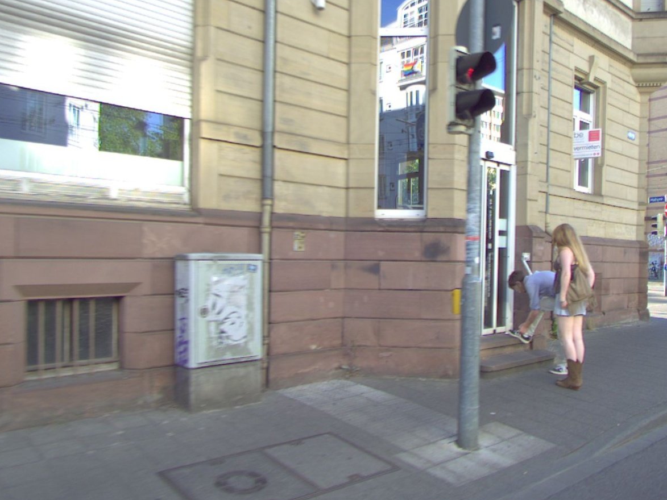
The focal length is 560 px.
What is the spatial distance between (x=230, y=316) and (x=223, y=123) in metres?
1.86

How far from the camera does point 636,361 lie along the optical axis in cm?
755

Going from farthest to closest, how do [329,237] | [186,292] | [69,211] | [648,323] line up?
[648,323] → [329,237] → [186,292] → [69,211]

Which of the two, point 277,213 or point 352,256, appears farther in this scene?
point 352,256

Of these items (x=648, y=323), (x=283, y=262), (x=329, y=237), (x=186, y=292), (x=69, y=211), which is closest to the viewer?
(x=69, y=211)

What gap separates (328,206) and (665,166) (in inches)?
2006

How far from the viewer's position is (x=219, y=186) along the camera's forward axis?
18.3 feet

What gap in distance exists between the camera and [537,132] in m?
7.70

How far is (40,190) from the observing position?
472 centimetres

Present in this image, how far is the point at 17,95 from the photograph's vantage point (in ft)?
14.9

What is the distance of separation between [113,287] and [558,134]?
817cm

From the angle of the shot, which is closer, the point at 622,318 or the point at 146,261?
the point at 146,261

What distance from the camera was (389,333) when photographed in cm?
645

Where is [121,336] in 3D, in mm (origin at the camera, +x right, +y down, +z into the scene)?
(-1883, 738, 4988)

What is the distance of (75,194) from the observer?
4.89 m

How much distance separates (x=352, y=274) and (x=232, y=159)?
1854 mm

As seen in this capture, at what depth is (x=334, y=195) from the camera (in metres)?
6.46

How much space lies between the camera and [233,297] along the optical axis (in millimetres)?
5174

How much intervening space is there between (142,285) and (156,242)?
1.29 feet

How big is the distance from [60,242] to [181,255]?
0.98 meters

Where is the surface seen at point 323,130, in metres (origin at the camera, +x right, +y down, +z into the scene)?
(-0.11, -1.30, 6.38)

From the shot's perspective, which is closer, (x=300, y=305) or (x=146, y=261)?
(x=146, y=261)

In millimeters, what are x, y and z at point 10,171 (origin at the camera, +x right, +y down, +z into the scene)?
(-2629, -617, 4561)
